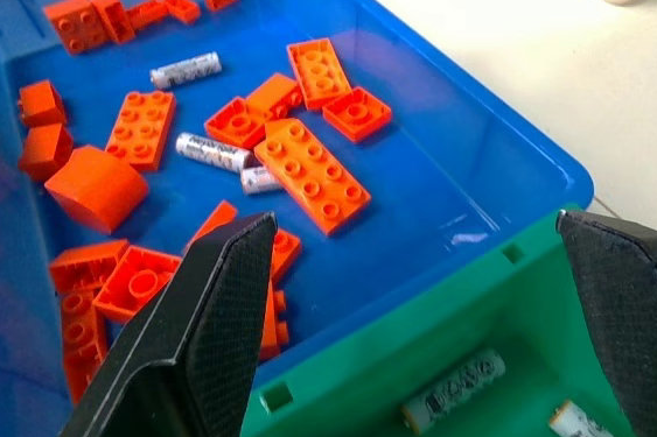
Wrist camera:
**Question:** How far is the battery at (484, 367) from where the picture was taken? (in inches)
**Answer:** 7.4 inches

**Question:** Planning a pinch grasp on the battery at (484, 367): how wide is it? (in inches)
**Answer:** 0.5 inches

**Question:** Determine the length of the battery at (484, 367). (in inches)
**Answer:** 1.9 inches

